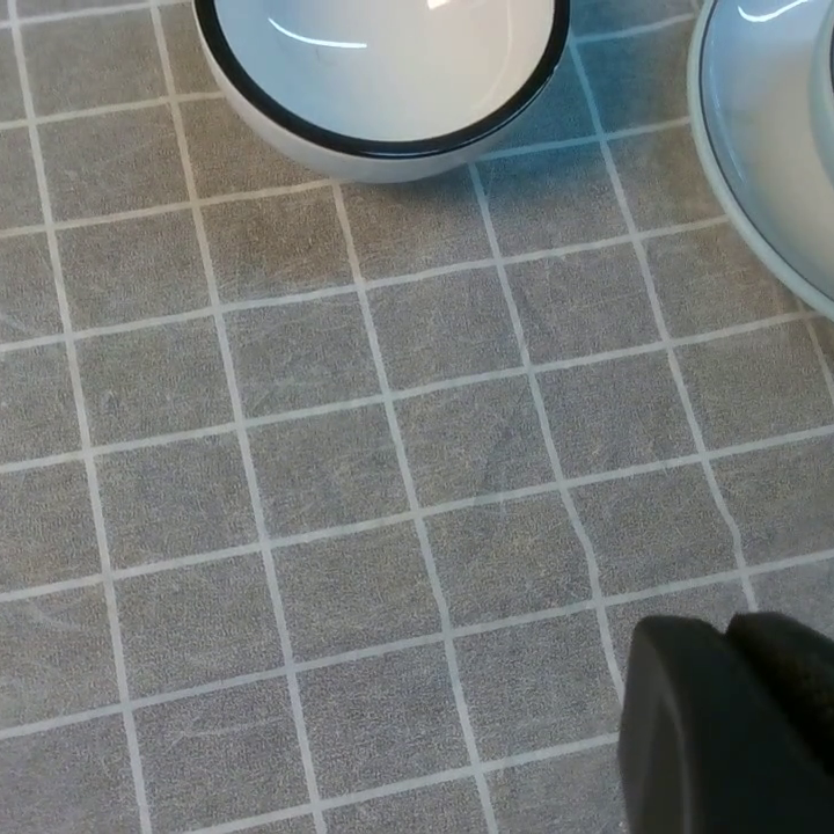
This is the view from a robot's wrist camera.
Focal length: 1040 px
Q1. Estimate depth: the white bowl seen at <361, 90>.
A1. 338 millimetres.

